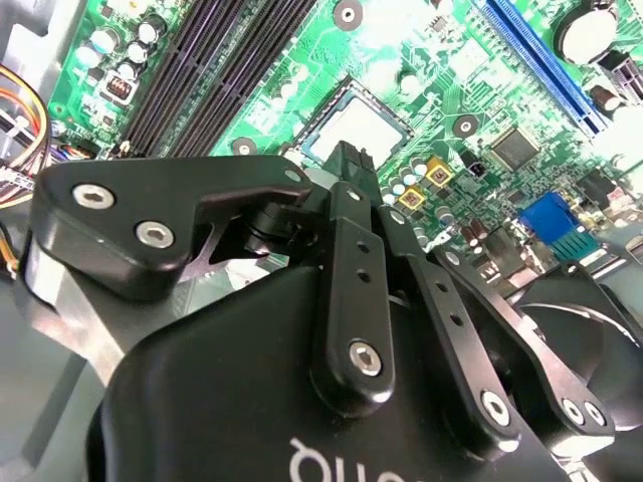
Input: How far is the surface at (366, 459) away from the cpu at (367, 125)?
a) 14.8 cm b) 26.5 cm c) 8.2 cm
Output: a
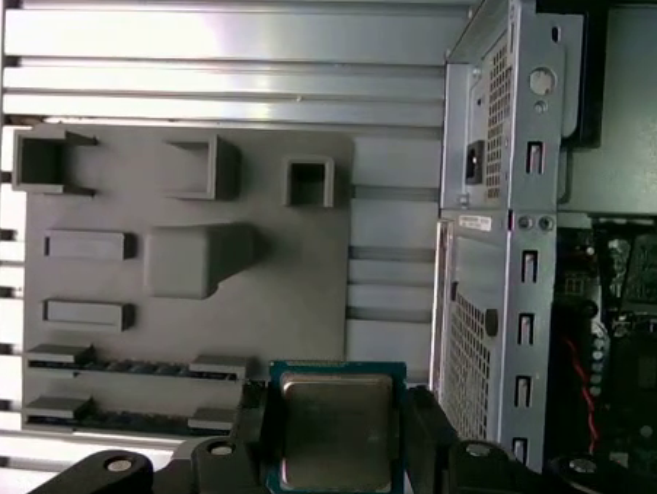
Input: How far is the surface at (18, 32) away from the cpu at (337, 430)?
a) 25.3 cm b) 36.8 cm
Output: b
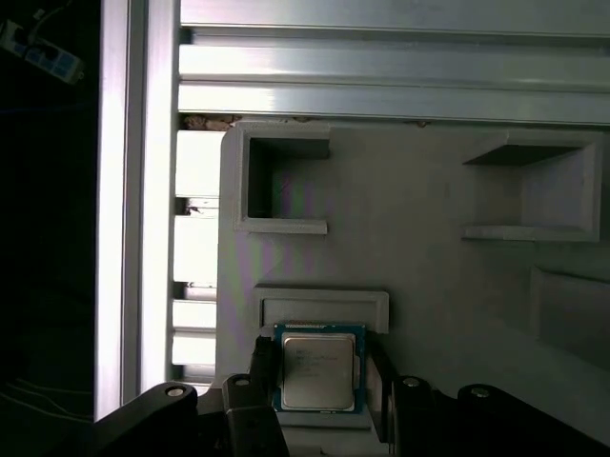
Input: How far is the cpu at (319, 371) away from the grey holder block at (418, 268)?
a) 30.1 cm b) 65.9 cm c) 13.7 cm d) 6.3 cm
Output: d
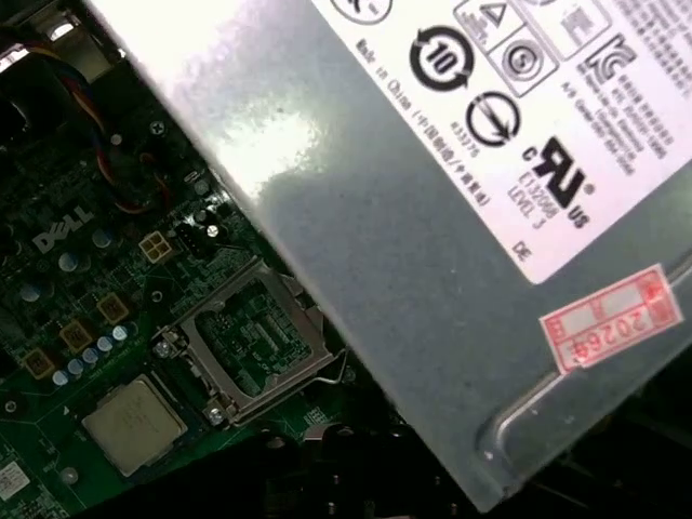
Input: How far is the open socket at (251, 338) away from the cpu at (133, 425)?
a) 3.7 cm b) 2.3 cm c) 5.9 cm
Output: c
